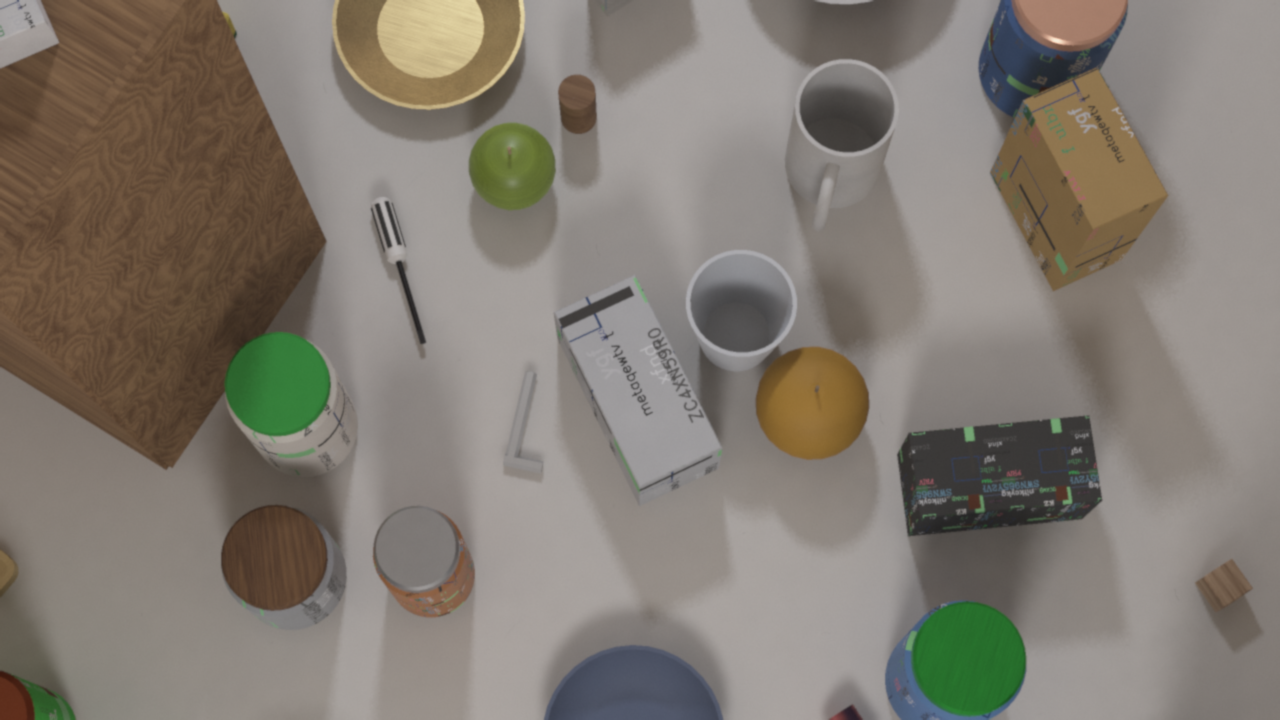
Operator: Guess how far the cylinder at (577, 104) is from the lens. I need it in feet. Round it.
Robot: I'd estimate 5 ft.
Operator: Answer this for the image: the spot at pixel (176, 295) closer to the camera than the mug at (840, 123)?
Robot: yes
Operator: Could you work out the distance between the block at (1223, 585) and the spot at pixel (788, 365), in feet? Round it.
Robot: I get 1 ft.
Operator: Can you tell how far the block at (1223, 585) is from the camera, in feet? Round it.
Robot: Roughly 5 ft.
